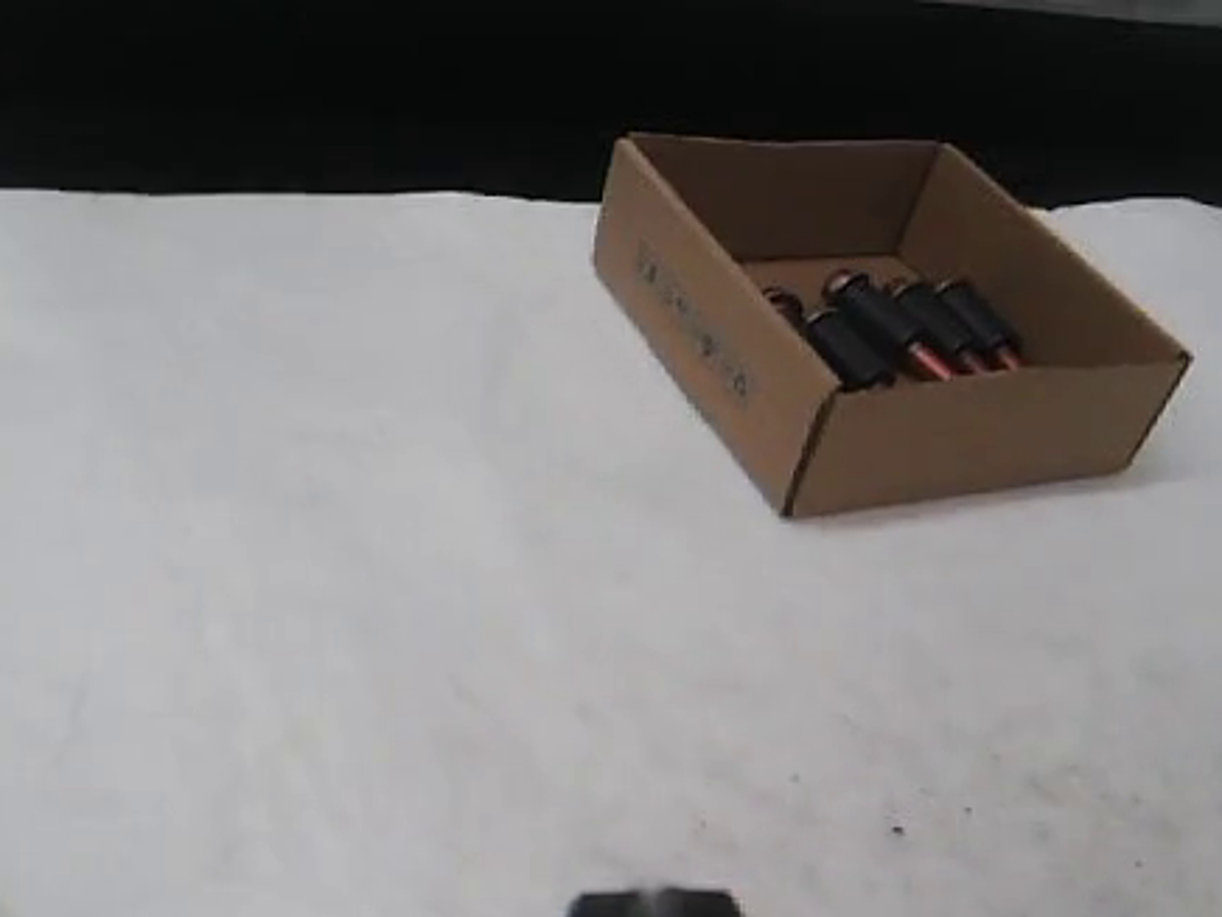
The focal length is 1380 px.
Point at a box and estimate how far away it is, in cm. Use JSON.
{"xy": [982, 433], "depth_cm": 43.4}
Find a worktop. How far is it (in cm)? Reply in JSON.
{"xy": [166, 699], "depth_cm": 31.4}
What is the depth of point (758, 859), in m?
0.32
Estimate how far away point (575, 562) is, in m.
0.38
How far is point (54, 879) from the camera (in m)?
0.28
